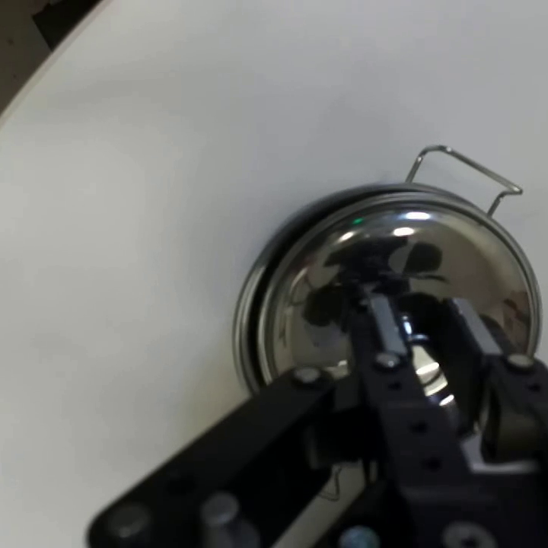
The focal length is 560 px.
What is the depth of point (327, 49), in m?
0.199
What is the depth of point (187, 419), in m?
0.233
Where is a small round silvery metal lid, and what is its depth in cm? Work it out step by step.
Location: (401, 238)
Edges: (247, 281), (518, 245)
Size in pixels = sqrt((518 - 247)**2 + (281 - 245)**2) = 273 px
True size ~ 9.3 cm
Distance = focal length * true size / size in pixels = 560 * 9.3 / 273 = 19.1 cm
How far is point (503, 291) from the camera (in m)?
0.192
